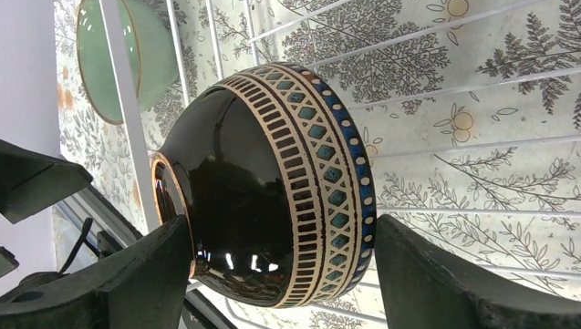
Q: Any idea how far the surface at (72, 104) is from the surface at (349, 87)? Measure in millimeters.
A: Approximately 476 mm.
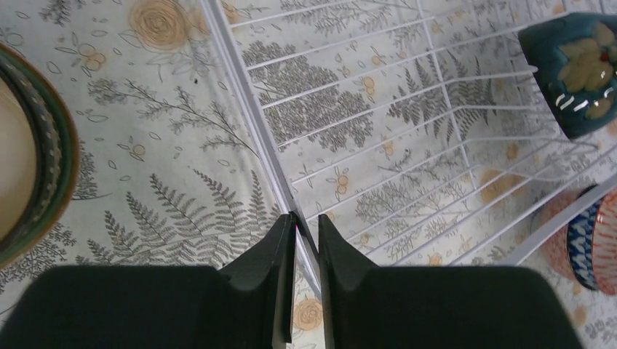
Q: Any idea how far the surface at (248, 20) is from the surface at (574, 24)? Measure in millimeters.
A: Approximately 278 mm.
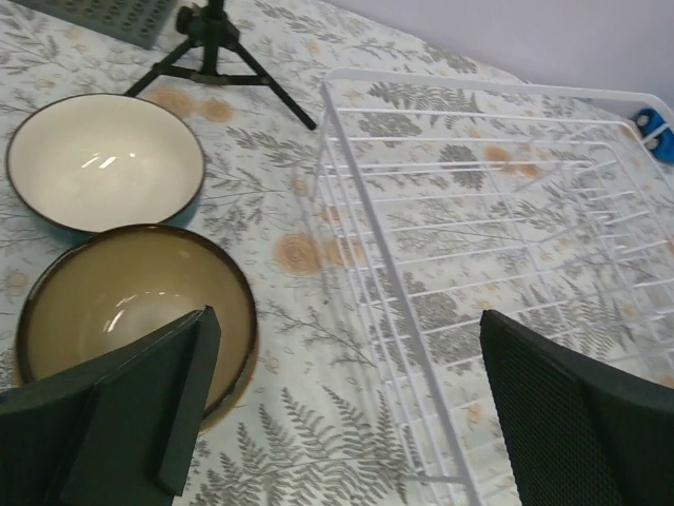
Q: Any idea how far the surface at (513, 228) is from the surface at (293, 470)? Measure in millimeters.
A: Approximately 327 mm.
